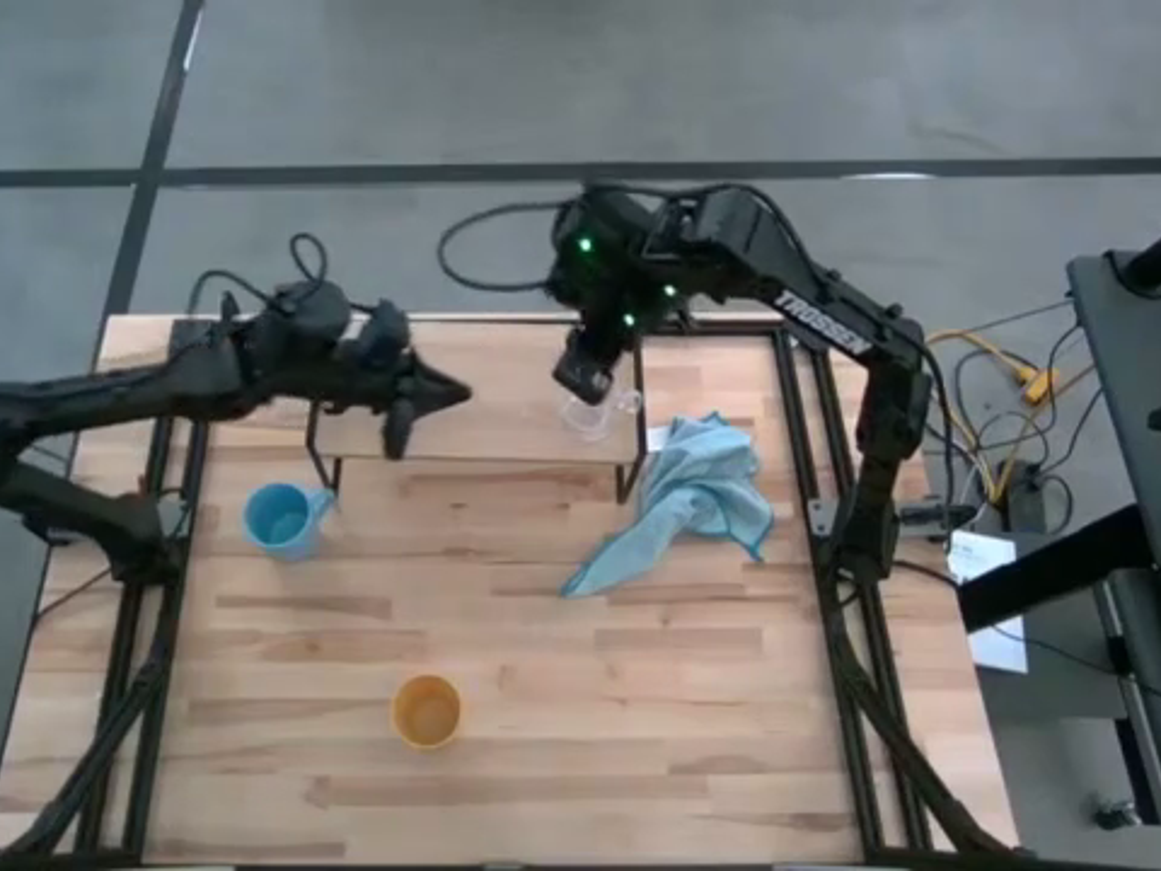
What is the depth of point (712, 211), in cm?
60.7
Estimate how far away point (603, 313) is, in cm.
73.5
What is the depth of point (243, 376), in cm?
72.1
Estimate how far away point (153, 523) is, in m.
0.922
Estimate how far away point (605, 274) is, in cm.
72.9
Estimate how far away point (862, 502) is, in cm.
84.8
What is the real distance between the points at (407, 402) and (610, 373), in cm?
19.5
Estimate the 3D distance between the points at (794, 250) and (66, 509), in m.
0.742
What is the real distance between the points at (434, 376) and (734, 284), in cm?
32.4
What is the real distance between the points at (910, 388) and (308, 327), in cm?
52.1
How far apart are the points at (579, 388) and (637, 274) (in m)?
0.115
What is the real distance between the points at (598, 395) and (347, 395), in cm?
25.0
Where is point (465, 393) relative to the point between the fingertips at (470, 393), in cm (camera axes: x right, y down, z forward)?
-0.5, 0.1, -1.0
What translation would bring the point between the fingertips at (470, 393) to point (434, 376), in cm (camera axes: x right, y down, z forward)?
-3.8, -1.7, -1.6
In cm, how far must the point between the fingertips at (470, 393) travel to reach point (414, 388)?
7.9
